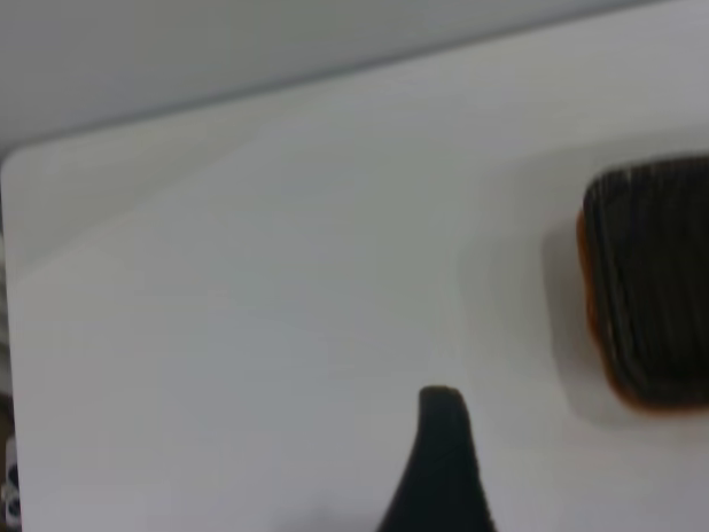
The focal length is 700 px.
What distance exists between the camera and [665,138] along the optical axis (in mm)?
728

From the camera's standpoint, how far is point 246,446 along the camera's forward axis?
65.3 cm

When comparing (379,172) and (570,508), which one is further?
(379,172)

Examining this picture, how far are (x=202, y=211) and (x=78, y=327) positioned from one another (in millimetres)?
167

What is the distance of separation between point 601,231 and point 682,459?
22.1 centimetres

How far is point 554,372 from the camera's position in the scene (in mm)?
657

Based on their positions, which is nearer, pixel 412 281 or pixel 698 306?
pixel 698 306

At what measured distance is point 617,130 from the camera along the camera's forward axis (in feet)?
2.409

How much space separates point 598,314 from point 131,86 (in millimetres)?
518

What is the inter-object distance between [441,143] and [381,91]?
91 millimetres

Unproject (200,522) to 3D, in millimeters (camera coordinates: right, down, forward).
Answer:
(-138, 230, 634)

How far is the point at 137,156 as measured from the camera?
76.0 centimetres

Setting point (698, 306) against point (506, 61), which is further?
point (506, 61)

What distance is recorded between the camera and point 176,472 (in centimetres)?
64.9

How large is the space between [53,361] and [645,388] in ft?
1.759

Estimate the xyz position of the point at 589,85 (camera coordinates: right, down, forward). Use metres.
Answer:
(0.250, -0.193, 0.754)

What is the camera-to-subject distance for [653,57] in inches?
29.91

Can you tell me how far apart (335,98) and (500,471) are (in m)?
0.422

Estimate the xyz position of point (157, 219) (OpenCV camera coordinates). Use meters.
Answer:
(-0.204, -0.048, 0.734)

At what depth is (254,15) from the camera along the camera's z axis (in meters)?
0.691

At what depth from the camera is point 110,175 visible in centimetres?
75.5
